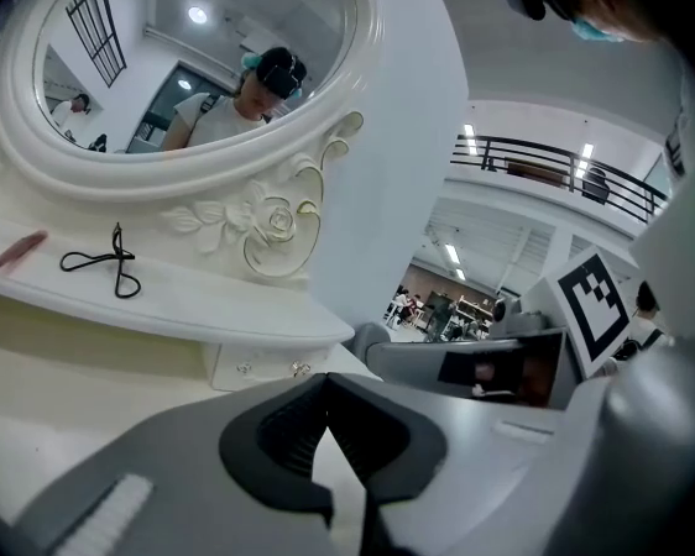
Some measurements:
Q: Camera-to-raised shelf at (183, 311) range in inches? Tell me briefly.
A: Somewhere near 4.5 in.
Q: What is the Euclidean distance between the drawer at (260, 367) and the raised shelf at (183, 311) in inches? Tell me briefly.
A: Just about 3.7 in.
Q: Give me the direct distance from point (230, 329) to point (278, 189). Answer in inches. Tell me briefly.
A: Around 7.6 in, point to point.
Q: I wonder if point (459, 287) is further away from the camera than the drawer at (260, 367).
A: yes
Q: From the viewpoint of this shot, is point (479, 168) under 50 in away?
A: no
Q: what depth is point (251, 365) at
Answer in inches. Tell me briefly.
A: Around 6.4 in.
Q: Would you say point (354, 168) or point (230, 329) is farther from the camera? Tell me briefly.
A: Point (354, 168), by depth.
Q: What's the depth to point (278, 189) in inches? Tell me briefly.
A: Around 9.1 in.
